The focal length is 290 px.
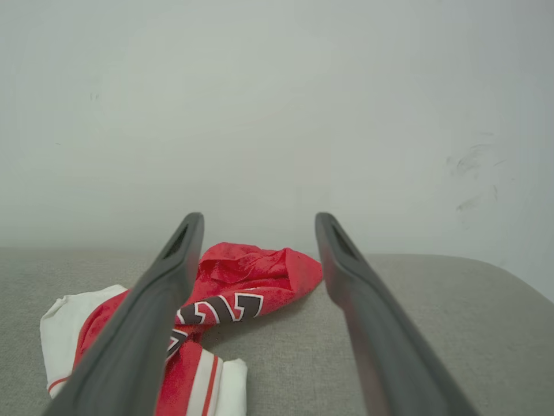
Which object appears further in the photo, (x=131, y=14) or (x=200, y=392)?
(x=131, y=14)

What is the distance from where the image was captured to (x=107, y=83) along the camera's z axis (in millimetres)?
518

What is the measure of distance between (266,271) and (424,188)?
417 millimetres

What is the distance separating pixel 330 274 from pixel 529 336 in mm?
350

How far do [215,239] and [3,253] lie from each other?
38.4 centimetres

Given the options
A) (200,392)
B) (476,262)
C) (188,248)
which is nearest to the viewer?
(188,248)

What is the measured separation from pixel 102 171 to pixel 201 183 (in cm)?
21.8

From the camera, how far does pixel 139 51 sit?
19.67 inches

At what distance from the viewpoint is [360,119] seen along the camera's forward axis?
54.7cm

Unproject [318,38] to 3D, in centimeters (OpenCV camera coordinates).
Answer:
(7.3, -30.2, 50.0)

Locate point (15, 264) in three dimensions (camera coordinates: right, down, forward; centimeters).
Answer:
(-41.0, 9.0, 40.2)

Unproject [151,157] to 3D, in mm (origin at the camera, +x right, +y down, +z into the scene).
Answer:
(-262, -106, 567)

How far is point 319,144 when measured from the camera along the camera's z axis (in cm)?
56.3

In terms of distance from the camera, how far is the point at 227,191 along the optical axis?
59.3cm

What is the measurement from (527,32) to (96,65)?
2.601ft

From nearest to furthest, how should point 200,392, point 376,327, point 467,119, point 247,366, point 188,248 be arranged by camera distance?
point 376,327, point 188,248, point 200,392, point 247,366, point 467,119

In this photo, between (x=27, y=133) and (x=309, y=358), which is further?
(x=27, y=133)

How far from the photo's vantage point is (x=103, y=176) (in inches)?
22.84

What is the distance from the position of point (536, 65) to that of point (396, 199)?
0.341 m

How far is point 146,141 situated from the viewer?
556 mm

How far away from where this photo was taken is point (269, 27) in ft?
1.617

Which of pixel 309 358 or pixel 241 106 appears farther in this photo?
pixel 241 106

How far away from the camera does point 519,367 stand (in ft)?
0.871
